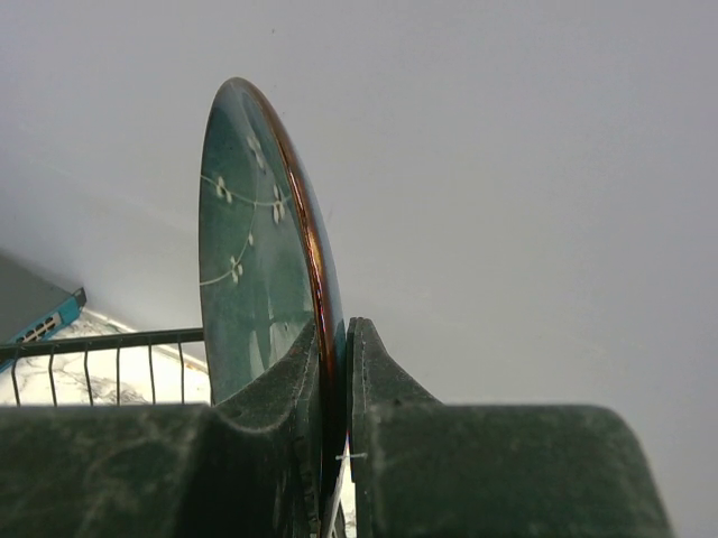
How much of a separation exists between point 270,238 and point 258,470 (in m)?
0.179

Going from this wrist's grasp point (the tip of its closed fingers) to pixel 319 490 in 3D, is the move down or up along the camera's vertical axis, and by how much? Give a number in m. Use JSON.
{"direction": "down", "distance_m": 0.029}

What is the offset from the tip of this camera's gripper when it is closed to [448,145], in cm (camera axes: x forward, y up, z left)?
(20.0, 12.1, -7.4)

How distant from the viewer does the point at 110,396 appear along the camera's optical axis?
576mm

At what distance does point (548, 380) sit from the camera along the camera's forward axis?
0.449 metres

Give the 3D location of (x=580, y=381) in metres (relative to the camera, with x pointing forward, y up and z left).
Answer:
(0.435, -0.109, -0.217)

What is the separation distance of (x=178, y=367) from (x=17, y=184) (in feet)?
1.039

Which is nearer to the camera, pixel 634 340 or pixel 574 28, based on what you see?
pixel 574 28

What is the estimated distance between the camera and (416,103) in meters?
0.340

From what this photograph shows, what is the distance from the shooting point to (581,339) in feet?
1.330

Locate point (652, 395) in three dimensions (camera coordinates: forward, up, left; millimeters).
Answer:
(414, -117, -276)

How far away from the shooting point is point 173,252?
1.754ft

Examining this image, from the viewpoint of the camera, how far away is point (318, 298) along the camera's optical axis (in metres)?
0.116

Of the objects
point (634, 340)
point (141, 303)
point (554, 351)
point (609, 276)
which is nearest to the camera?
point (609, 276)

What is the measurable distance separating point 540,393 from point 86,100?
22.00 inches

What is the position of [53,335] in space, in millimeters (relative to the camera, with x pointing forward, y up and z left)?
(619, -91, 441)

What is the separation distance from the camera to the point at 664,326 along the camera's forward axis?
370 millimetres

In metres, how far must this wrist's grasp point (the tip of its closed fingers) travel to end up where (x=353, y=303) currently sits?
0.329

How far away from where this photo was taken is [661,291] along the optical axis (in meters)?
0.354

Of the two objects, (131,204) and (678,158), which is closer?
(678,158)

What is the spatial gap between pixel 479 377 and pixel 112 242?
0.484 metres

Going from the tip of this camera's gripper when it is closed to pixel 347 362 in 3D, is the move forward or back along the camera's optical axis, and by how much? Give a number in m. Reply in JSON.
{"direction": "back", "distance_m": 0.033}

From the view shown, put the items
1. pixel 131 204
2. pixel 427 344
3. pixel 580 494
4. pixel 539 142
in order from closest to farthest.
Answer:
pixel 580 494
pixel 539 142
pixel 427 344
pixel 131 204

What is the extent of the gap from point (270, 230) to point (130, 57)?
30.3cm

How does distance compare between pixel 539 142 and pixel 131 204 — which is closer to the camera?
pixel 539 142

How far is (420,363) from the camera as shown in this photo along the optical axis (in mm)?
498

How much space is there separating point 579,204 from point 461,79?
5.20 inches
